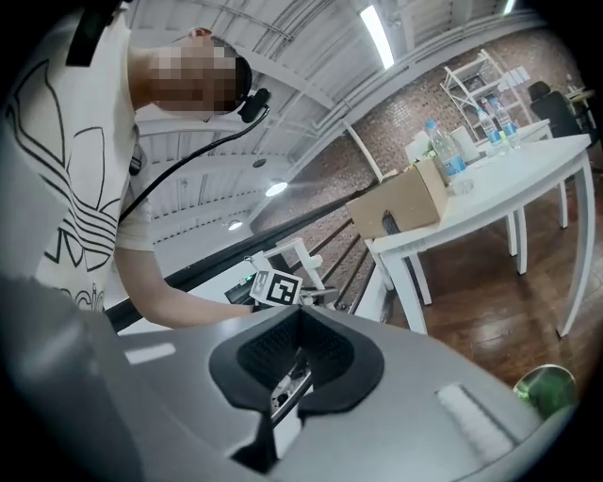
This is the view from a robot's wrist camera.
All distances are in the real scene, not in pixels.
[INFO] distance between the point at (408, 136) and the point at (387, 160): 0.56 m
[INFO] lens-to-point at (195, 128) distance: 1.20 m
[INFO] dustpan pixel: No dustpan in view
